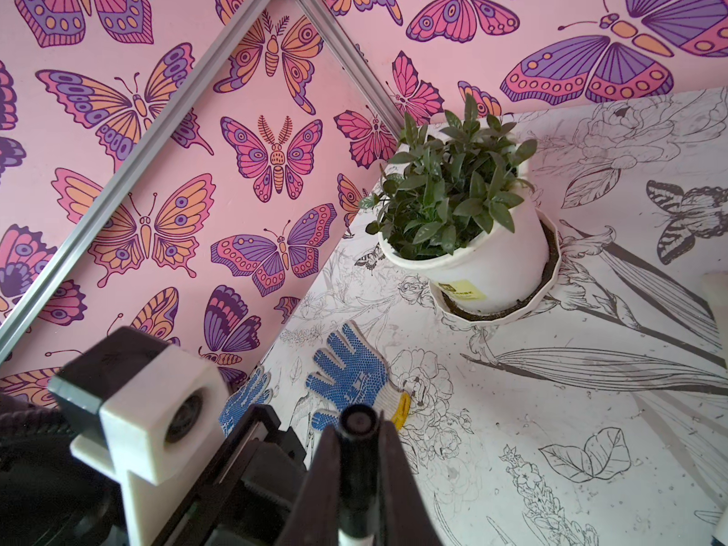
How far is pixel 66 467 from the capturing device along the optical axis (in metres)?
0.146

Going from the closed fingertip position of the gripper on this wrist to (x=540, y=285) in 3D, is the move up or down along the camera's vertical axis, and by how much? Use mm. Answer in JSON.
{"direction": "up", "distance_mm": 35}

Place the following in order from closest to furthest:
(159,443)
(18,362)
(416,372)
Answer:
(159,443), (416,372), (18,362)

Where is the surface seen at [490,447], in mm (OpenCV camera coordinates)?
(127, 164, 316)

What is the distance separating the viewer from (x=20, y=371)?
1.725ft

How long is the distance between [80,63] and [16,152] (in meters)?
0.163

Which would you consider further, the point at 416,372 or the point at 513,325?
the point at 416,372

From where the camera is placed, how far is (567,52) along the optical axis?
41.1 centimetres

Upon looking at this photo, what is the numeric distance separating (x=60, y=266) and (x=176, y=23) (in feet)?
1.421

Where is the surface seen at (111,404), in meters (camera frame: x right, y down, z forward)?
(-0.079, 0.039, 0.095)

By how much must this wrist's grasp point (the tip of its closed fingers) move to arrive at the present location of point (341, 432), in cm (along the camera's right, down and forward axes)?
(-0.3, -0.8, -1.2)

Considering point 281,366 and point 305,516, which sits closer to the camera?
point 305,516

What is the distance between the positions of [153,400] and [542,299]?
1.202ft

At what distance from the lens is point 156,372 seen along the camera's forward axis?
106 millimetres

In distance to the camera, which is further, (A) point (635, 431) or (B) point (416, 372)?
(B) point (416, 372)

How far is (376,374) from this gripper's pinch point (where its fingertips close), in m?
0.355

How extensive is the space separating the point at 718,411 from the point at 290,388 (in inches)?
20.73

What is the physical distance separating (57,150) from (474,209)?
643mm

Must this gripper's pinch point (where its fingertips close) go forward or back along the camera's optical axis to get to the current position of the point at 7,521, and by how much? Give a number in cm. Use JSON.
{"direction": "forward", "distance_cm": 3.6}

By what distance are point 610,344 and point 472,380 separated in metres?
0.135

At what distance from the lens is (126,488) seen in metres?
0.107

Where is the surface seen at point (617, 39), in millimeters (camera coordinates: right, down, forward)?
(300, -259, 366)

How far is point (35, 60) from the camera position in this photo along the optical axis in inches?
17.35

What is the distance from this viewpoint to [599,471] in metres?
0.258

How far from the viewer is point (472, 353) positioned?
14.67 inches

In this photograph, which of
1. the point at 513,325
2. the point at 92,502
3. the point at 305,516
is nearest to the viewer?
the point at 305,516

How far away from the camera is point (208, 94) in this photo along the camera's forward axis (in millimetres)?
559
